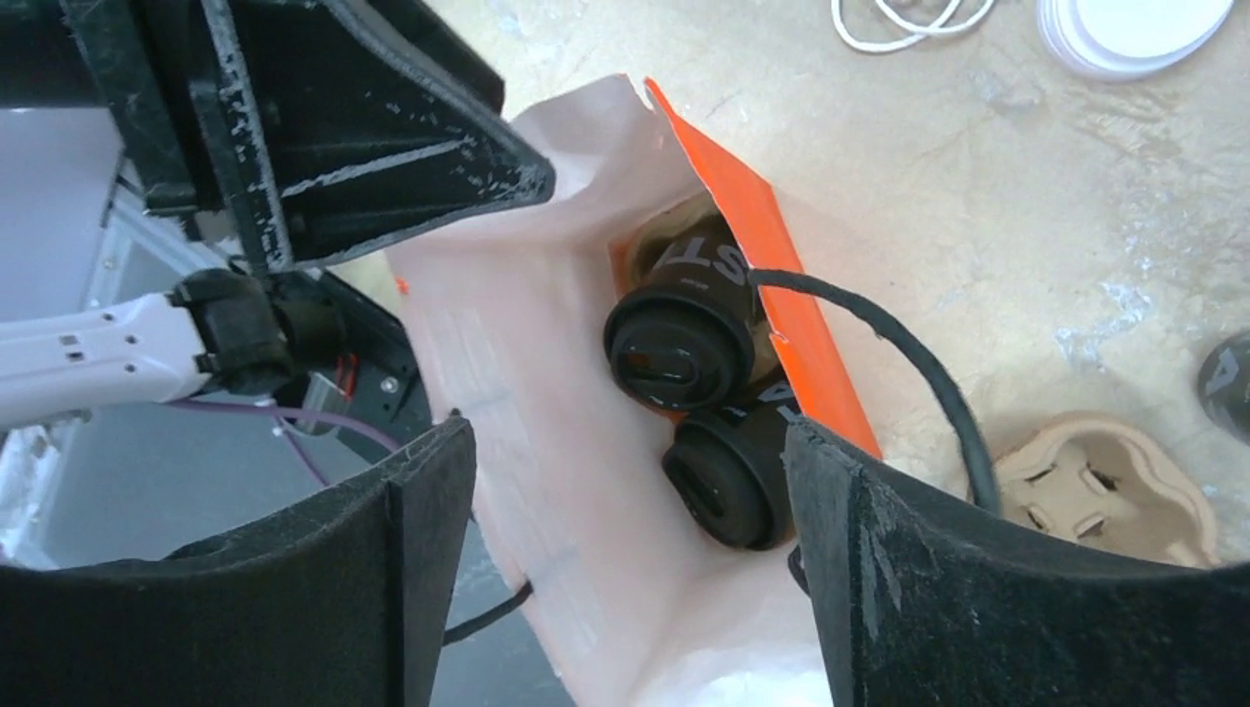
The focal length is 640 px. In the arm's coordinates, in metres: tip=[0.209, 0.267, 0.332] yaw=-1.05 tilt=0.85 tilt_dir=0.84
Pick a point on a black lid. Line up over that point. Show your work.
Black lid: at (709, 475)
Spot straight below the gripper: (770, 353)
Error right in the image ~ -0.029 m
Error up in the image ~ -0.069 m
Image right, in the arm's axes = (cos(yaw), sin(yaw)) = (cos(-1.05), sin(-1.05)) = (0.498, -0.867)
Image up, in the arm's axes = (-sin(yaw), cos(yaw)) = (0.867, 0.498)
Move = error right * image right + error up * image up = -0.029 * (0.498, -0.867) + (-0.069) * (0.867, 0.498) = (-0.074, -0.009) m
New position = tip + move = (0.209, 0.267) + (-0.074, -0.009) = (0.135, 0.258) m
Distance to move = sqrt((-0.074)**2 + (-0.009)**2) = 0.075 m
Lined up to begin with (within 0.02 m)? 0.075 >= 0.02, so no
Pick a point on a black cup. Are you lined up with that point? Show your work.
Black cup: at (678, 345)
Spot straight below the gripper: (770, 353)
Error right in the image ~ -0.045 m
Error up in the image ~ 0.005 m
Image right, in the arm's axes = (cos(yaw), sin(yaw)) = (cos(-1.05), sin(-1.05)) = (0.498, -0.867)
Image up, in the arm's axes = (-sin(yaw), cos(yaw)) = (0.867, 0.498)
Move = error right * image right + error up * image up = -0.045 * (0.498, -0.867) + 0.005 * (0.867, 0.498) = (-0.018, 0.042) m
New position = tip + move = (0.209, 0.267) + (-0.018, 0.042) = (0.191, 0.309) m
Distance to move = sqrt((-0.018)**2 + 0.042**2) = 0.046 m
Lined up (within 0.02 m)? 0.046 >= 0.02, so no
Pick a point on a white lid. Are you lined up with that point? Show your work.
White lid: at (1118, 40)
Spot straight below the gripper: (770, 353)
Error right in the image ~ 0.179 m
Error up in the image ~ 0.173 m
Image right, in the arm's axes = (cos(yaw), sin(yaw)) = (cos(-1.05), sin(-1.05)) = (0.498, -0.867)
Image up, in the arm's axes = (-sin(yaw), cos(yaw)) = (0.867, 0.498)
Move = error right * image right + error up * image up = 0.179 * (0.498, -0.867) + 0.173 * (0.867, 0.498) = (0.239, -0.069) m
New position = tip + move = (0.209, 0.267) + (0.239, -0.069) = (0.448, 0.198) m
Distance to move = sqrt(0.239**2 + (-0.069)**2) = 0.249 m
Lined up (within 0.02 m)? 0.249 >= 0.02, so no
